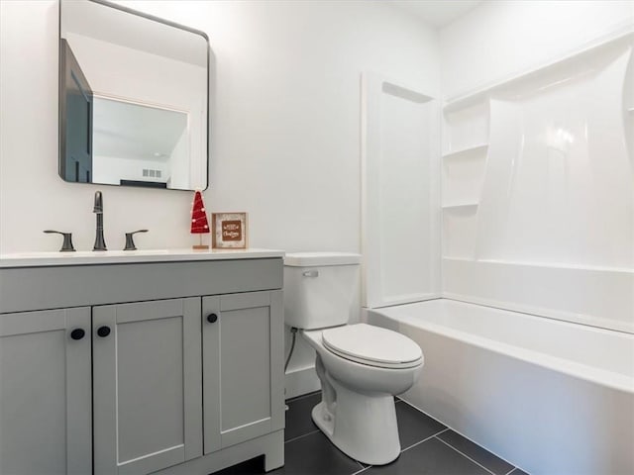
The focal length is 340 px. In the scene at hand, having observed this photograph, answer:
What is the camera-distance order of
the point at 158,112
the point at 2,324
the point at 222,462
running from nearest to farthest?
the point at 2,324
the point at 222,462
the point at 158,112

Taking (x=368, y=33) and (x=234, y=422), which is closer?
(x=234, y=422)

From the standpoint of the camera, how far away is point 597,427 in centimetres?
120

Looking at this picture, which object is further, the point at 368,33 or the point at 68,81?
the point at 368,33

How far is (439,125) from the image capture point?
105 inches

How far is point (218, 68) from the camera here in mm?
1790

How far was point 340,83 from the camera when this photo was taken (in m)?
2.22

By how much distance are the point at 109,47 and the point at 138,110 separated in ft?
0.90

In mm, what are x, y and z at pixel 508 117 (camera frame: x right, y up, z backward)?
(1258, 790, -2260)

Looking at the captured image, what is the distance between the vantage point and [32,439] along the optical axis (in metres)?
1.01

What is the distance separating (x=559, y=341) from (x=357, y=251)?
1.24 metres

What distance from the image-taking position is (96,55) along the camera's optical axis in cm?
150

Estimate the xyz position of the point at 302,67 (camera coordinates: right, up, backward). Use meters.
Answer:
(-0.09, 1.02, -2.07)

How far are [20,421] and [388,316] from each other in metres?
1.73

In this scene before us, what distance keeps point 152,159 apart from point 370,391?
1419mm

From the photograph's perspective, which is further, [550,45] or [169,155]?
[550,45]

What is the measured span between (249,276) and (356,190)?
3.83 ft

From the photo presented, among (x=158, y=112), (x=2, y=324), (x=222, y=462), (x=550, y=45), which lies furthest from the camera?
(x=550, y=45)

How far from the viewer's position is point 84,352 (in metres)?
1.07

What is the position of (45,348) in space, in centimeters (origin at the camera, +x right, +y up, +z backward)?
(-82, -33, -103)

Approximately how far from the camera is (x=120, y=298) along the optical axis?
3.70ft

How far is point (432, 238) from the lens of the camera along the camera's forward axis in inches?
104

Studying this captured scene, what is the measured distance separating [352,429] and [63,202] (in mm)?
1574
